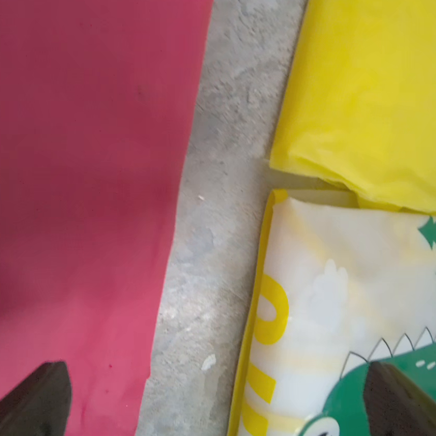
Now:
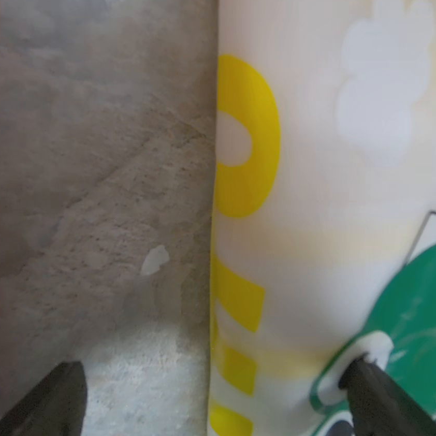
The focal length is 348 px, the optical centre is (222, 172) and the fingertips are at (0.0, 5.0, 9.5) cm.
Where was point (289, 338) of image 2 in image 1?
[286, 409]
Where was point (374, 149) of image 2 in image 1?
[322, 327]
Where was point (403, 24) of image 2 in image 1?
[335, 276]
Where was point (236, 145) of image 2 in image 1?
[269, 312]
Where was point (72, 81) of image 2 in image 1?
[194, 276]
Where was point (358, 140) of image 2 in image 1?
[315, 322]
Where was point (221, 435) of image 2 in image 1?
out of view
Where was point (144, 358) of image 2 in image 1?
[192, 419]
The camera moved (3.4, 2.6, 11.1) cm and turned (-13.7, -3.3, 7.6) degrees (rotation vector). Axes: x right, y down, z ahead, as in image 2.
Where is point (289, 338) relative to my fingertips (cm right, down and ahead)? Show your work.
Match in image 1: (286, 409)
Lens distortion: small, but non-square pixels can throw off triangulation
Depth: about 8.7 cm
Right of the camera: about 1.7 cm
Down from the camera: about 3.9 cm
Offset = (right, down, depth) - fingertips = (1.7, 3.9, 8.7) - (0.0, 5.0, 9.5) = (1.7, -1.1, -0.8) cm
Between the fingers? maybe
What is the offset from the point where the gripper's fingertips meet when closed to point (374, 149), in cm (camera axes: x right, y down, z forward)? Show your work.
Match in image 1: (322, 327)
Lens distortion: small, but non-square pixels can throw off triangulation
Depth: about 8.0 cm
Right of the camera = (x - centre x) * depth / focal length = (374 - 222) * 8.0 / 348 = 3.5 cm
Down from the camera = (y - centre y) * depth / focal length = (149 - 172) * 8.0 / 348 = -0.5 cm
Offset = (right, down, depth) - fingertips = (3.5, -0.5, 8.0) - (0.0, 5.0, 9.5) = (3.5, -5.5, -1.5) cm
Between the fingers? no
